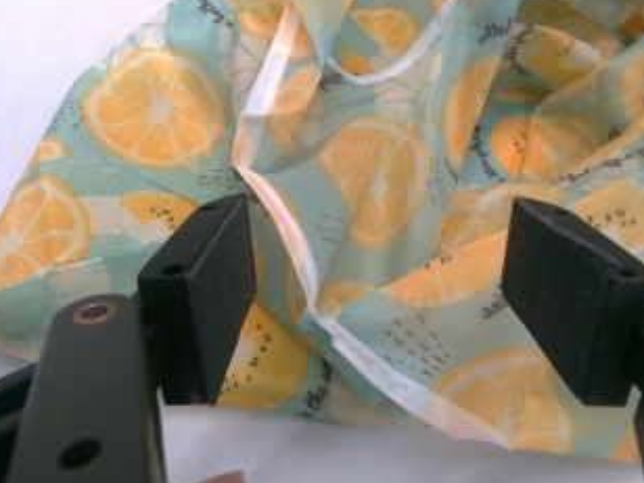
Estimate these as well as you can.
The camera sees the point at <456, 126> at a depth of 16.2 cm.
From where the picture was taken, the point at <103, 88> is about 15.7 cm away.
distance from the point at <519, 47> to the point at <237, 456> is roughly 18.7 cm
